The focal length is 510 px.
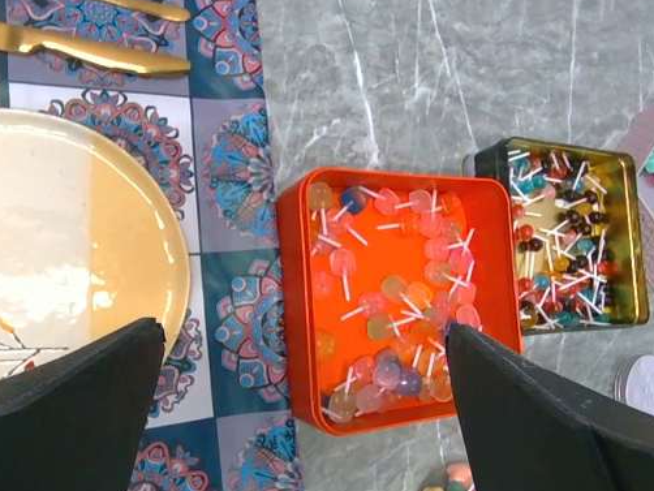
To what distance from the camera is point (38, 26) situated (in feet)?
1.120

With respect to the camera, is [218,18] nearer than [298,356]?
No

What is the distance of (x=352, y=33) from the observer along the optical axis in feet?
1.473

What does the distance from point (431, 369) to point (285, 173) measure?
0.200 m

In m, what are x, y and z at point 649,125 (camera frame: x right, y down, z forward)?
(0.359, -0.133, 0.572)

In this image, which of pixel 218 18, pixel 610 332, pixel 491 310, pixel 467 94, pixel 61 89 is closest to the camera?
pixel 61 89

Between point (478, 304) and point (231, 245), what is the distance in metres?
0.225

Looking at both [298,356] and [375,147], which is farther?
[375,147]

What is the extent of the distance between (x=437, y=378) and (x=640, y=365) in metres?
0.265

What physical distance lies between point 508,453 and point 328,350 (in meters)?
0.293

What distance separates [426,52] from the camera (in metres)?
0.482

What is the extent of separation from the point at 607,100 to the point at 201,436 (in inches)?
21.93

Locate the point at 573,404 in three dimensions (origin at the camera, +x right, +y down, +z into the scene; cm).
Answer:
(4.3, 2.7, 8.6)

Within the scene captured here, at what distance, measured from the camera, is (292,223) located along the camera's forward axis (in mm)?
360

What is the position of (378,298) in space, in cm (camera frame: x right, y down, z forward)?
(4.2, 4.3, 41.2)

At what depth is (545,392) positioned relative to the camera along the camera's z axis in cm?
9.1

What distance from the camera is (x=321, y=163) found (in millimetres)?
419

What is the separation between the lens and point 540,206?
1.656ft

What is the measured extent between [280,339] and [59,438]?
0.917 feet

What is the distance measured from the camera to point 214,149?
38.1 cm

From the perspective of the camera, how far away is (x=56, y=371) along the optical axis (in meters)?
0.098

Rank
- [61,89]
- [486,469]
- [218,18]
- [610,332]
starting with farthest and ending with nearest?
[610,332] → [218,18] → [61,89] → [486,469]
